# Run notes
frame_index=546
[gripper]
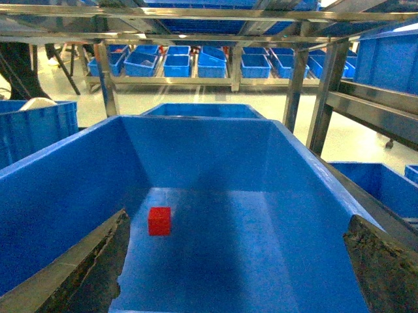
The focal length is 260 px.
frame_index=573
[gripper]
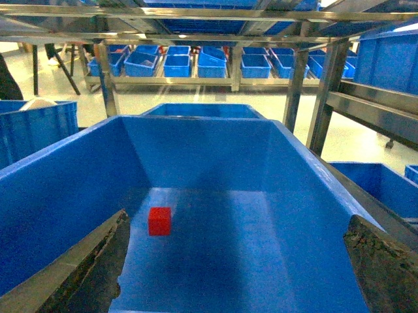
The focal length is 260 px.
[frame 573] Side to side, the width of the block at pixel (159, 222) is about 3.8 centimeters.
